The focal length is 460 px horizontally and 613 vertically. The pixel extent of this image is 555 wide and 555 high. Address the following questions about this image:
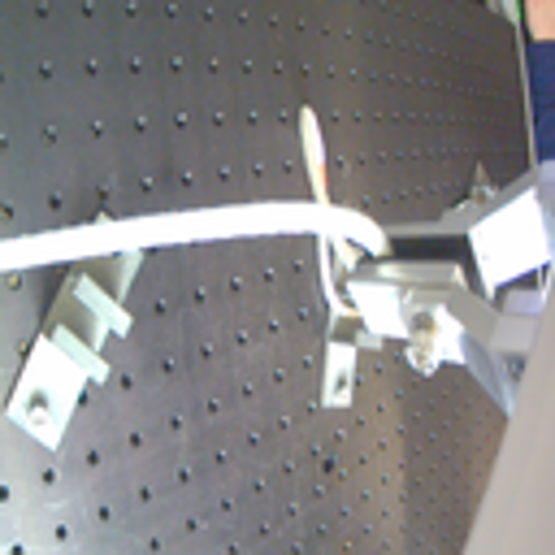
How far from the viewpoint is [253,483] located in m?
0.28

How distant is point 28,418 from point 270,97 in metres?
0.20

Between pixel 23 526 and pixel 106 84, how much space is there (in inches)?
6.82

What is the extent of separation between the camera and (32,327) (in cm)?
19.6

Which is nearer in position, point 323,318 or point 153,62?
point 153,62

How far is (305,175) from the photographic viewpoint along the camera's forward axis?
303 millimetres

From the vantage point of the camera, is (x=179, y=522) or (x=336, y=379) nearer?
(x=179, y=522)

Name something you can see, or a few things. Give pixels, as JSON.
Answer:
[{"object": "cable", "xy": [175, 227]}]

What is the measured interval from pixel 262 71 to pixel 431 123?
20.2 cm

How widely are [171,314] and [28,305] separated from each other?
0.254 ft

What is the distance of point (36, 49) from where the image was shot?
19.4 centimetres

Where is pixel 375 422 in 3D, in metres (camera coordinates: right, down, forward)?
(0.081, 0.088, 0.351)

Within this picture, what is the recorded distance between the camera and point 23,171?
19.3 centimetres

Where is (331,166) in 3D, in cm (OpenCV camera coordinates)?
(4.1, -5.9, 31.9)

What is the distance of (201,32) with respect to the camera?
0.826 ft

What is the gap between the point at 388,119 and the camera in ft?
1.18

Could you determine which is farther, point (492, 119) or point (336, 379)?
point (492, 119)

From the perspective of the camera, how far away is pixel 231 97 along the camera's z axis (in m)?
0.27
